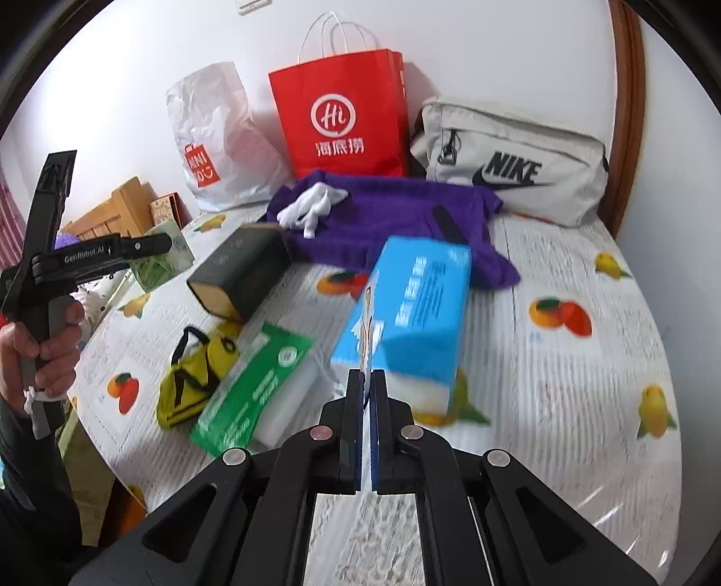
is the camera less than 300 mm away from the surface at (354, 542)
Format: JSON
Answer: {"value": true}
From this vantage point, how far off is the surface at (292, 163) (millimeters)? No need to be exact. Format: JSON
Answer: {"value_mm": 509}
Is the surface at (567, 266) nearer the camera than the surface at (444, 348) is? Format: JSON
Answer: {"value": false}
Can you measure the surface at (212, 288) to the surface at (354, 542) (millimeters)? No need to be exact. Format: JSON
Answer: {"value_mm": 275}
